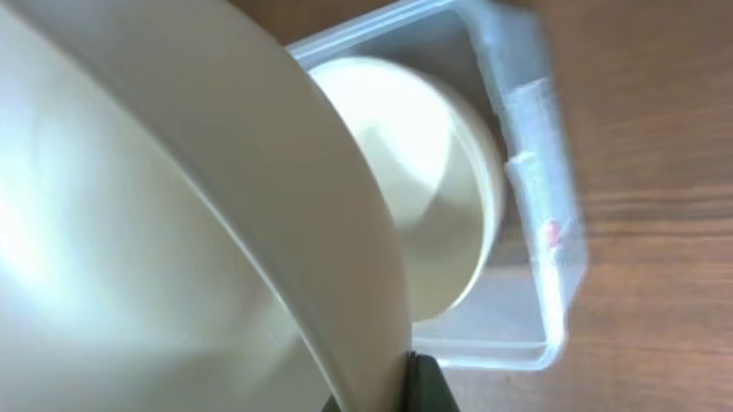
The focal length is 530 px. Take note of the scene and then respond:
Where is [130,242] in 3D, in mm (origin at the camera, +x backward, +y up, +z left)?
(-161, -11, 72)

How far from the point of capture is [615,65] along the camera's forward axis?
28.3 centimetres

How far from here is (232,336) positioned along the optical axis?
0.164m

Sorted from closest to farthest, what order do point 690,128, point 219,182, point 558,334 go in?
point 219,182 → point 558,334 → point 690,128

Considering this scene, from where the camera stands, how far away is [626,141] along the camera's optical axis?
291 mm

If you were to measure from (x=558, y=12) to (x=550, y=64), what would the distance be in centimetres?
2.9

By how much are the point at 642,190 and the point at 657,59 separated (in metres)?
0.073

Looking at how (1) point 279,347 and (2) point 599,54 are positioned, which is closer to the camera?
(1) point 279,347

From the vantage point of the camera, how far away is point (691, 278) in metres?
0.293

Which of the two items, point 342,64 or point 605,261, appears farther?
point 605,261

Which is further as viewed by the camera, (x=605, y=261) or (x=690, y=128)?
(x=605, y=261)

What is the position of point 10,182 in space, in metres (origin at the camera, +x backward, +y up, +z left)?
(-0.153, 0.007, 0.103)

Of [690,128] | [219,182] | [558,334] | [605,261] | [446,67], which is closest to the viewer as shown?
[219,182]

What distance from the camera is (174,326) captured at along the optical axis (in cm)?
16.8

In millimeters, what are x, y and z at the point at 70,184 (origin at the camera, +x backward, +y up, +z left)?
(-154, 6, 86)

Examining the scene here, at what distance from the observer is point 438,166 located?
13.60 inches

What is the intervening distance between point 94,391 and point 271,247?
0.129 m

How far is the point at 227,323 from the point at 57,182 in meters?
0.065

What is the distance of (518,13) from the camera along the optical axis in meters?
0.305

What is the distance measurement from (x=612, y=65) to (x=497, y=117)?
0.072 m

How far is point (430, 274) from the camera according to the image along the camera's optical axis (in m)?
0.336

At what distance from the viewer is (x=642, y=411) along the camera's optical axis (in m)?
0.335

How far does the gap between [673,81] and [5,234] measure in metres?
0.299
